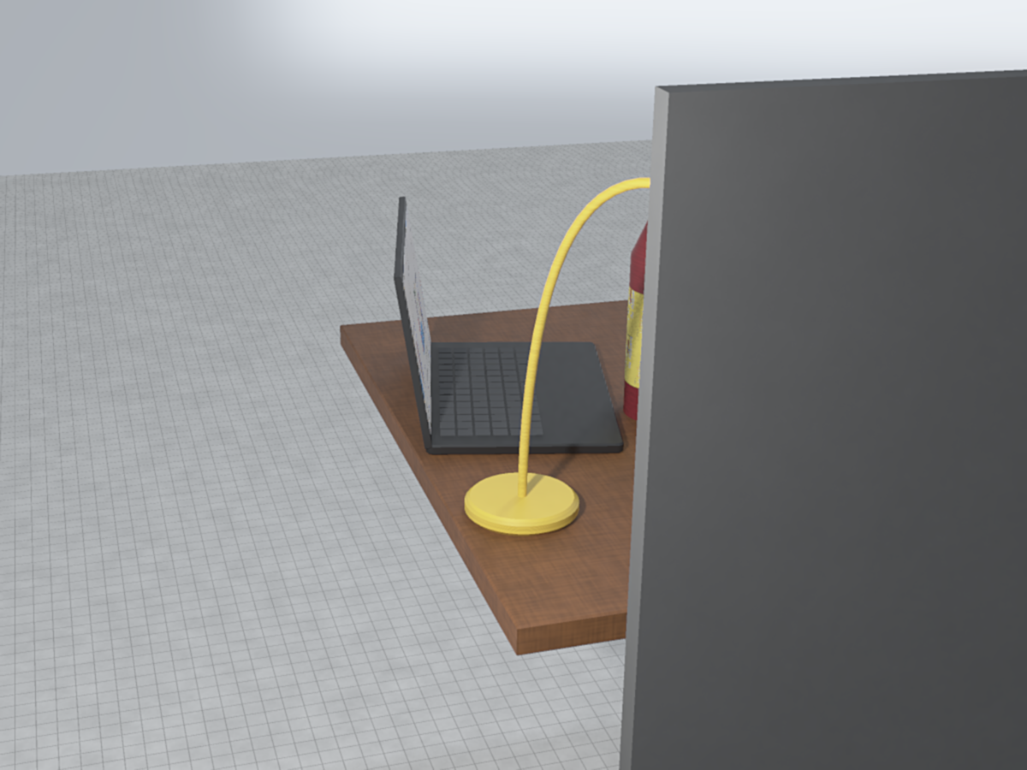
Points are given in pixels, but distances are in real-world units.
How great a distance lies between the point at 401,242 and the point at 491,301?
2.726 m

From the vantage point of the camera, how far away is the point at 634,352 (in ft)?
5.371

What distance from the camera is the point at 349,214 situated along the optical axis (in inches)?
203.24

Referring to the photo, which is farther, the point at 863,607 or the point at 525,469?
the point at 525,469

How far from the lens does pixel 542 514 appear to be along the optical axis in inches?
55.39

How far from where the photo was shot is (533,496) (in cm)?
144.2

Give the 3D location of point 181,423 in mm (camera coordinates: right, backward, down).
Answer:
(-783, -3473, 92)

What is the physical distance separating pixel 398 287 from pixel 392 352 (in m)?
0.358

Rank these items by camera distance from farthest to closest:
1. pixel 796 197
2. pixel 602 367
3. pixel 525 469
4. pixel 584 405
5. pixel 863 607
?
1. pixel 602 367
2. pixel 584 405
3. pixel 525 469
4. pixel 863 607
5. pixel 796 197

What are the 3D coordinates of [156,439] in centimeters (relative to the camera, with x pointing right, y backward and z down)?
(-82.1, -339.1, 12.5)

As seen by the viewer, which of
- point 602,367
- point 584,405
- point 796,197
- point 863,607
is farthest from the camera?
point 602,367

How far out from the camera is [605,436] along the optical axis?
1591 millimetres

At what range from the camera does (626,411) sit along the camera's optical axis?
1.675 m

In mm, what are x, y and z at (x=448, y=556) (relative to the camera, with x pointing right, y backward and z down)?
(-129, -2902, 338)

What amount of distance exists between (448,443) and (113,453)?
1940 millimetres

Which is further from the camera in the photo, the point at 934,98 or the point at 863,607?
the point at 863,607

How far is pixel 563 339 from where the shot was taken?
1.901m

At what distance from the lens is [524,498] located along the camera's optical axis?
1.438 m

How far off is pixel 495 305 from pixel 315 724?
208.5cm

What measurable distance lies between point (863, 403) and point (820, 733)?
248 mm

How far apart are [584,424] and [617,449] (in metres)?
0.060

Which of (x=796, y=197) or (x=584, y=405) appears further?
(x=584, y=405)

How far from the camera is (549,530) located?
1403mm
